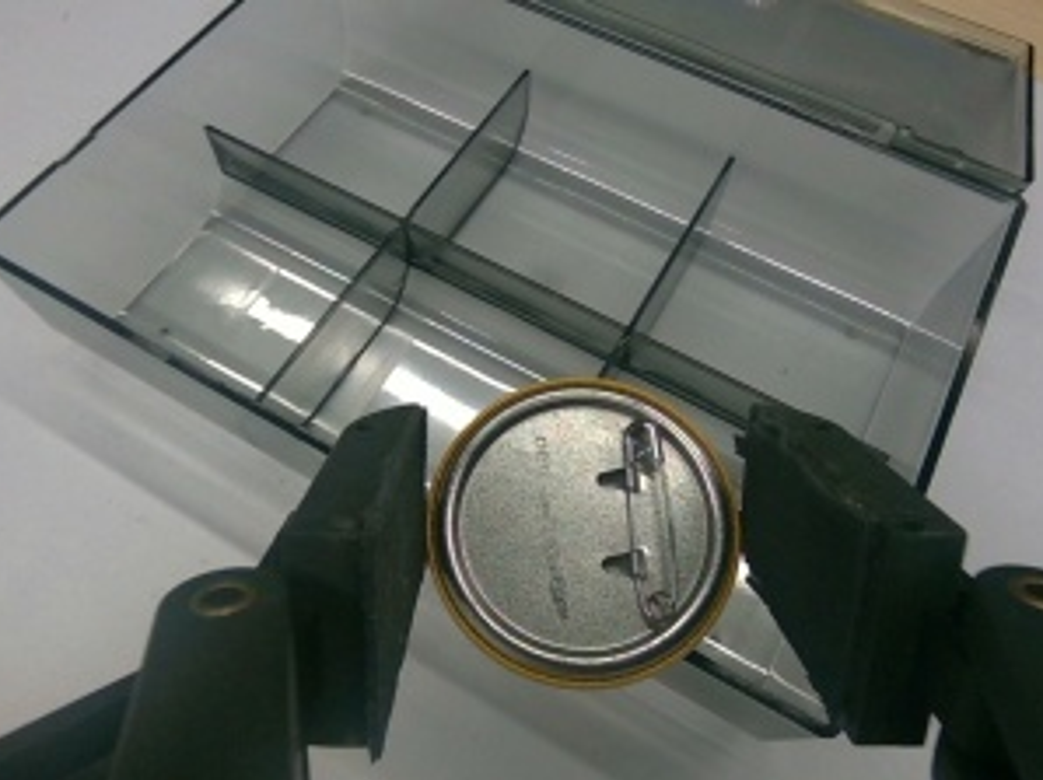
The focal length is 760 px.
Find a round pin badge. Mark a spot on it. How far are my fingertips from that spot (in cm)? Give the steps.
Where the fingertips would meet: pixel (576, 463), depth: about 11.2 cm
Round pin badge: pixel (582, 533), depth: about 9.5 cm
Forward = object depth - fingertip depth = 9.5 - 11.2 = -1.7 cm
Right of the fingertips: about -0.1 cm
Down from the fingertips: about 0.8 cm
Straight-line distance = sqrt(forward^2 + right^2 + down^2) = sqrt((-1.7)^2 + (-0.1)^2 + 0.8^2) = 1.9 cm
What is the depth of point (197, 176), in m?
0.197
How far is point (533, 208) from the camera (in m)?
0.213
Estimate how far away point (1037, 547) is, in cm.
17.6
